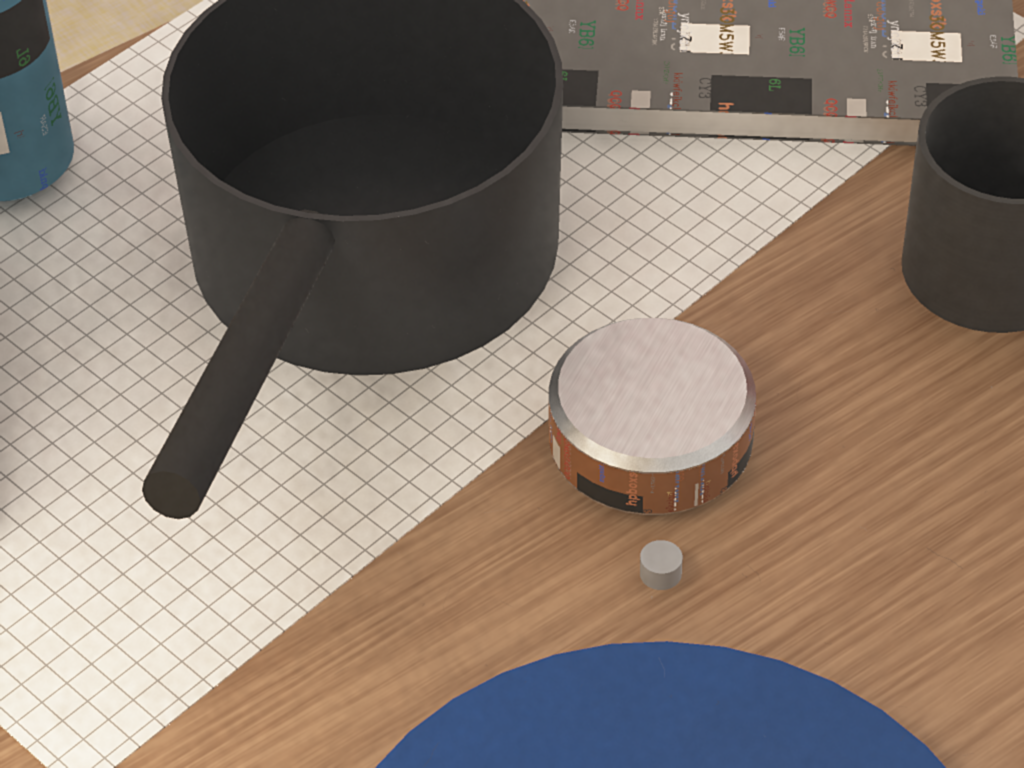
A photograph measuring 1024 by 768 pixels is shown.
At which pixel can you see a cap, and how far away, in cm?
(661, 565), 104.5 cm

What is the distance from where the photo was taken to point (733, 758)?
3.239 feet

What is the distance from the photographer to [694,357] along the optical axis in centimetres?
108.6

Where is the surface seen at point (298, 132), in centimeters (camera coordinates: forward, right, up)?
(122.8, -9.9, 11.7)

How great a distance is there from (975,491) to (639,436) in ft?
0.469

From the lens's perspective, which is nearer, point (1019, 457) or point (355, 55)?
point (1019, 457)

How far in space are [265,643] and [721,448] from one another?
0.647 feet

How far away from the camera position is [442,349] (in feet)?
3.698

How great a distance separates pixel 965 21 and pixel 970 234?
0.186 metres

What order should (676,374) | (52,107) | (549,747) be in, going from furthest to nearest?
(52,107), (676,374), (549,747)

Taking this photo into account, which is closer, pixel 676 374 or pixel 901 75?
pixel 676 374

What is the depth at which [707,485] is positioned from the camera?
3.495 ft

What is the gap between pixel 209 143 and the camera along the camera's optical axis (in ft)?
3.884

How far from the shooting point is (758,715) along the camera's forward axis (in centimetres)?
99.3

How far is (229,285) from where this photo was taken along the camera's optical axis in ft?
3.679

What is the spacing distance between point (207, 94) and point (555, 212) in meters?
0.165

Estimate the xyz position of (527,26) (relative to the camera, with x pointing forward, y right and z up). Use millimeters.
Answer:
(1147, 7, 156)

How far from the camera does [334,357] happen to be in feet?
3.685
